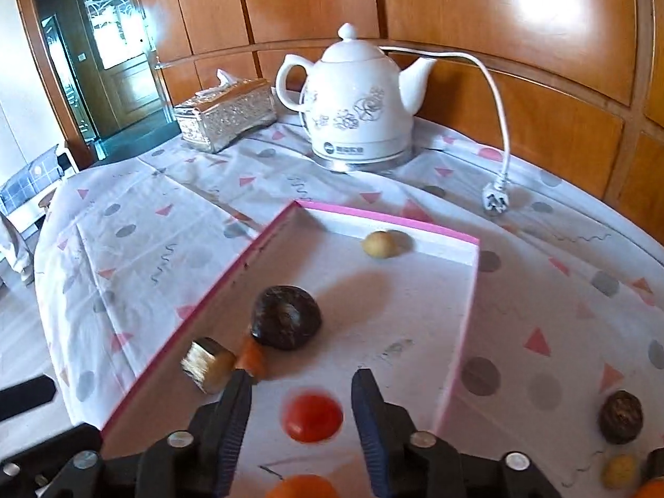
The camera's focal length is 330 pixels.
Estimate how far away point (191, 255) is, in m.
0.340
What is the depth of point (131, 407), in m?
0.199
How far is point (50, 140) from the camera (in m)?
1.772
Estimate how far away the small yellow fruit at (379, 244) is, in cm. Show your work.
Actual size ≈ 2.9 cm
Edges: (363, 249), (394, 241)
Size in pixels = sqrt((394 - 363)^2 + (249 - 241)^2) = 32 px
Depth = focal length * actual size / size in pixels = 330 * 2.9 / 32 = 29.9 cm
